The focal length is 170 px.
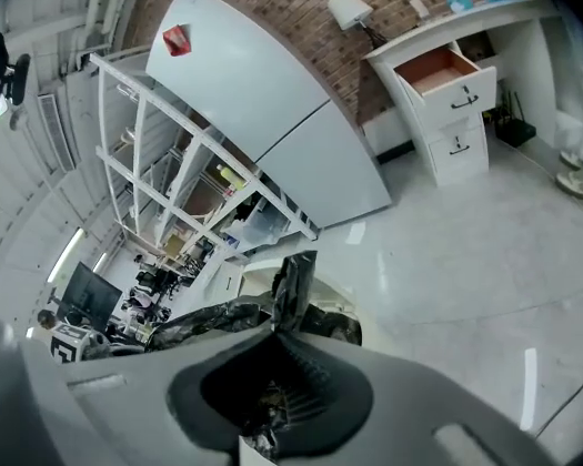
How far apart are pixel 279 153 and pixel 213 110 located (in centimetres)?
41.3

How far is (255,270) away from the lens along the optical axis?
30.0 cm

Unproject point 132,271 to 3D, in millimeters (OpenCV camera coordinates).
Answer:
(-5218, 1172, 4084)

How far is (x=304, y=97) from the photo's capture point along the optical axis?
625 mm

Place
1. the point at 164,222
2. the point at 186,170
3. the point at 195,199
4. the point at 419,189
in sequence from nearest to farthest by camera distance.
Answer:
the point at 419,189 < the point at 186,170 < the point at 164,222 < the point at 195,199

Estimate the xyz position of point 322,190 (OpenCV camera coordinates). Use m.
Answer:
(0.184, -0.252, 0.986)

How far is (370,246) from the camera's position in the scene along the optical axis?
3.016 feet

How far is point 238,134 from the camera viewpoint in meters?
0.813

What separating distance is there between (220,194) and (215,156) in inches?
20.39

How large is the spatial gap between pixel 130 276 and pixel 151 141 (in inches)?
218.12

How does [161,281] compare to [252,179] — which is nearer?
[252,179]

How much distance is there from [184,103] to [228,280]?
164.6 centimetres

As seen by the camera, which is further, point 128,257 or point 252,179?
point 128,257

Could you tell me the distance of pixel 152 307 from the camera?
128.60 inches

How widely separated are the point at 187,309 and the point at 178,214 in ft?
3.052

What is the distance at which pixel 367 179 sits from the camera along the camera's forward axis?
86.0 centimetres

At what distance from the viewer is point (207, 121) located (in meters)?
1.356

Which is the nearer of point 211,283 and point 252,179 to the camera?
point 252,179

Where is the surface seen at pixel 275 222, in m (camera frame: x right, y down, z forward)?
(-0.118, -0.082, 1.295)

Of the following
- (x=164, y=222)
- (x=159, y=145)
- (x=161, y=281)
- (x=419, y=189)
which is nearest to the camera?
(x=419, y=189)

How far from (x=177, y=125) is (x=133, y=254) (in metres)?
5.453

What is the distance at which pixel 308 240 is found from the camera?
1362mm

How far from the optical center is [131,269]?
4084mm
